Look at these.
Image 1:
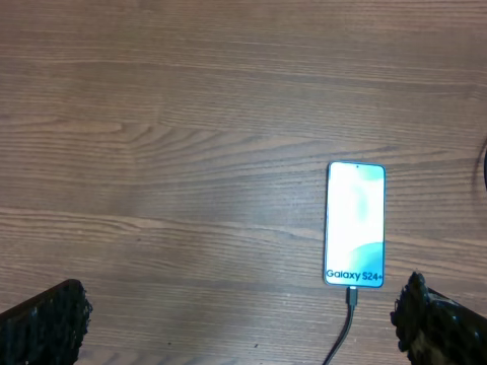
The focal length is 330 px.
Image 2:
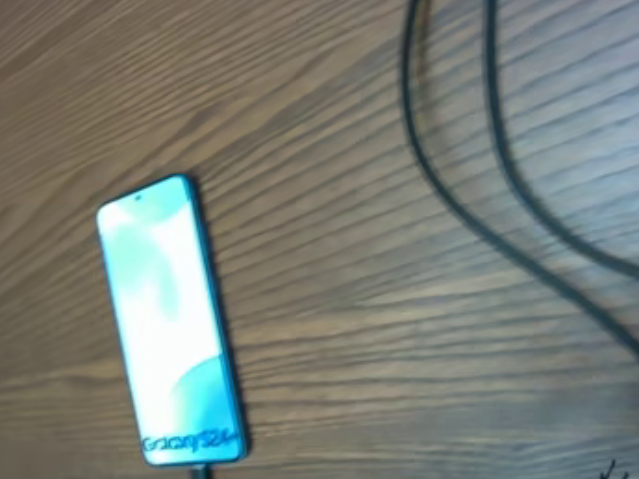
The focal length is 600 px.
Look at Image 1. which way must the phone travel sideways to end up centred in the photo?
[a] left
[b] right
[a] left

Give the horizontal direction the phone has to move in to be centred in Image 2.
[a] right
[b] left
[a] right

